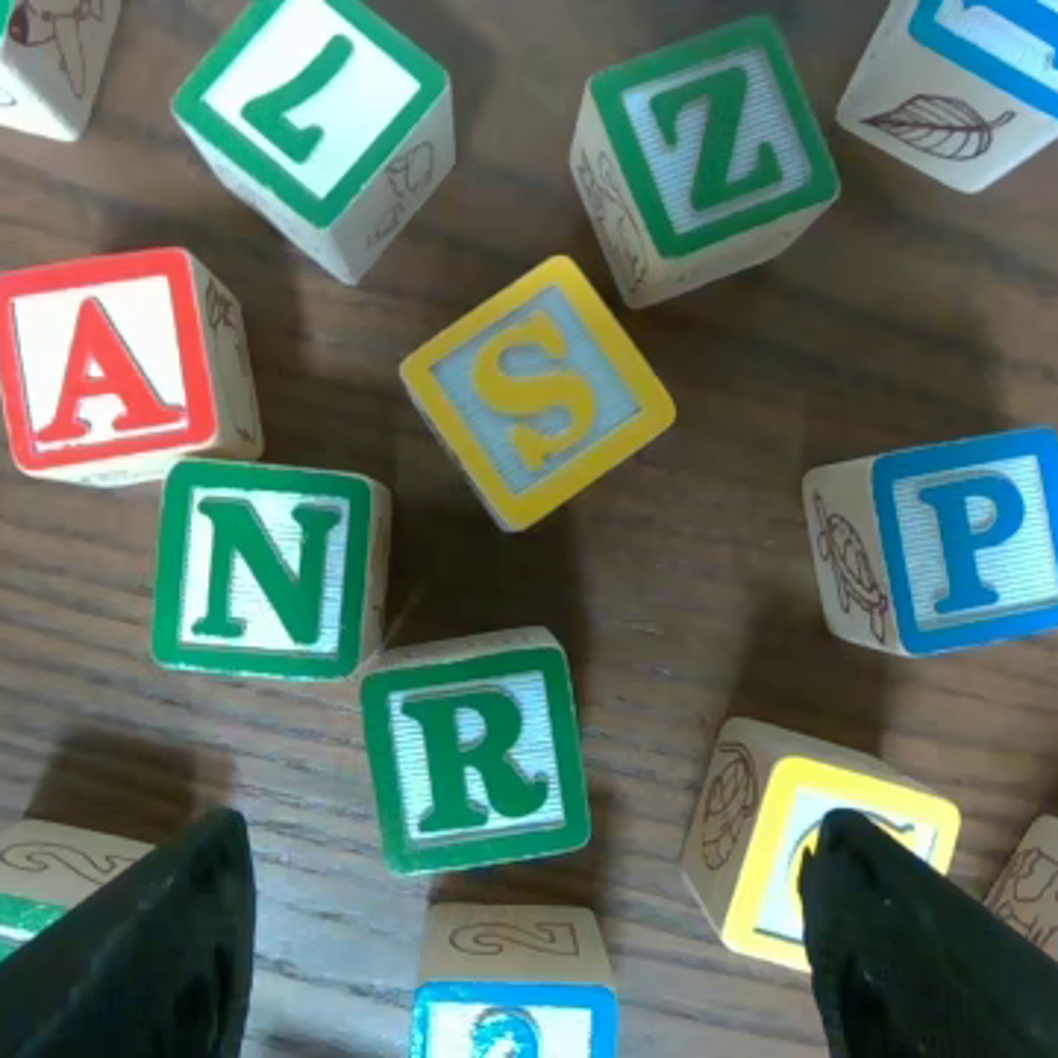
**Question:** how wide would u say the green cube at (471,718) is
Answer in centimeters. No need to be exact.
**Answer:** 3 centimeters

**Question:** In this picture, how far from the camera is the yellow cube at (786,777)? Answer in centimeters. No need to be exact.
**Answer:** 14 centimeters

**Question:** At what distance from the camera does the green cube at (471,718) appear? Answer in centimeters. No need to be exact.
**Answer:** 14 centimeters

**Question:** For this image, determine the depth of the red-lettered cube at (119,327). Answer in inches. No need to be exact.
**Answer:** 5 inches

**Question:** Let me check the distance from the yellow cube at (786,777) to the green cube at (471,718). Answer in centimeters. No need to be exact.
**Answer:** 5 centimeters

